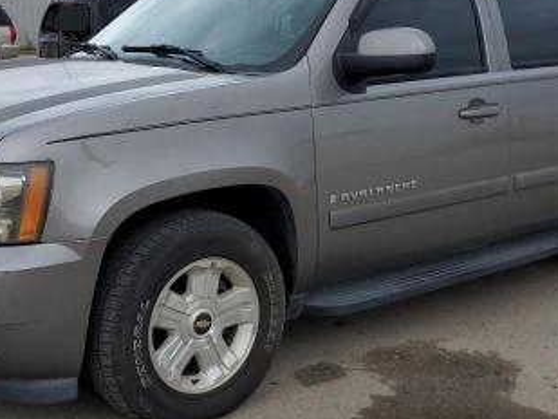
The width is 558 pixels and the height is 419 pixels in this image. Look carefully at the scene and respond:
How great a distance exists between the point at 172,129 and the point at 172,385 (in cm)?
93

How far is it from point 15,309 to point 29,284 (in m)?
0.09

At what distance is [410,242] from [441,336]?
2.13 feet

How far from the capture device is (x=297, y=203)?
362 centimetres

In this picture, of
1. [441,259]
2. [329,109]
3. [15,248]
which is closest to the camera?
[15,248]

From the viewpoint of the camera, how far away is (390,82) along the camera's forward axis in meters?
3.94

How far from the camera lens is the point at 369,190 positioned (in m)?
3.85

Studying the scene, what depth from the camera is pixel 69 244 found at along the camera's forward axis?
118 inches

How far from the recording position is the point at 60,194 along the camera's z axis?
9.79 ft

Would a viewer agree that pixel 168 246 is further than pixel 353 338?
No

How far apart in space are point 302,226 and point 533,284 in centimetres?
220

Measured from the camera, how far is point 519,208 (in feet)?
15.1

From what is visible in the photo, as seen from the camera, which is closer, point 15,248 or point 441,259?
point 15,248

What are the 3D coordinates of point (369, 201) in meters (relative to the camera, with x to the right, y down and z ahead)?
(0.37, -0.03, 3.86)

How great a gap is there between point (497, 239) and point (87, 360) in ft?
7.34

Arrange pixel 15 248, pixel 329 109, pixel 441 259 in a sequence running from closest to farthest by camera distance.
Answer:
1. pixel 15 248
2. pixel 329 109
3. pixel 441 259

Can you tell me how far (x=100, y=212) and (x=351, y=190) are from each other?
1.16m

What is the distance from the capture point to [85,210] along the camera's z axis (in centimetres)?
302

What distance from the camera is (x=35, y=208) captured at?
9.72 ft

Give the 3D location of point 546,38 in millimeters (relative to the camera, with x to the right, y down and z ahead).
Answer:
(1354, -866, 4738)

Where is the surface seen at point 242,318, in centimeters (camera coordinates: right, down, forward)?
(-14, 42, 354)

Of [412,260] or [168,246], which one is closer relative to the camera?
[168,246]

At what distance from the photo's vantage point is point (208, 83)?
3.48 meters
